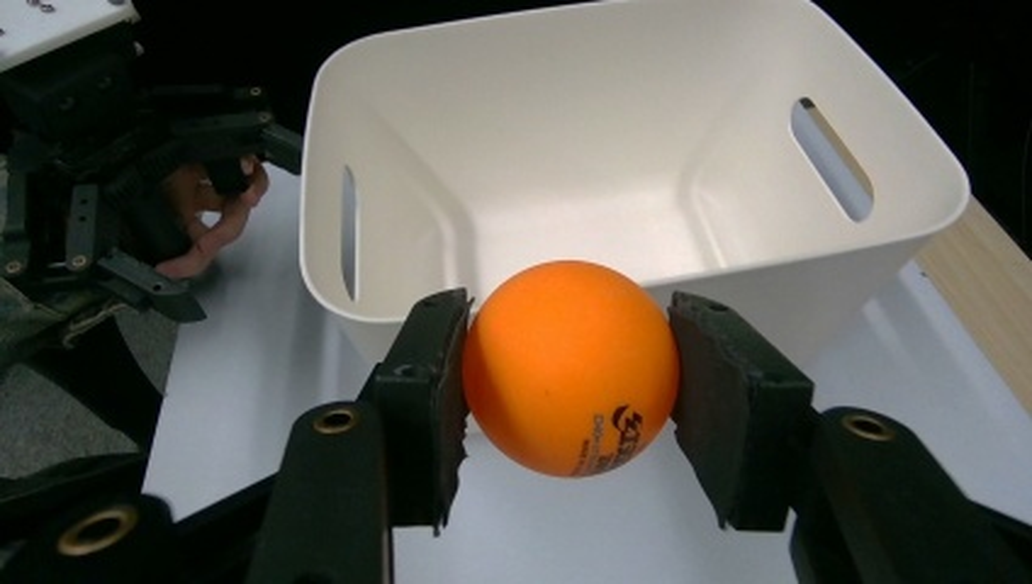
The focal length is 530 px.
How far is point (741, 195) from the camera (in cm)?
35.8
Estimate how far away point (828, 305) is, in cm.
22.7
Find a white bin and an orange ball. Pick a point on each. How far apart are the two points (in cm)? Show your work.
White bin: at (592, 132), depth ≈ 35.2 cm
Orange ball: at (570, 349), depth ≈ 7.2 cm
Difference across the image ≈ 12.2 cm
Depth difference = 35.2 - 7.2 = 28.0 cm
Straight-line distance = √(difference across the image² + depth difference²) = √(12.2² + 28.0²) = 30.5 cm
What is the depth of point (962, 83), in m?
1.063
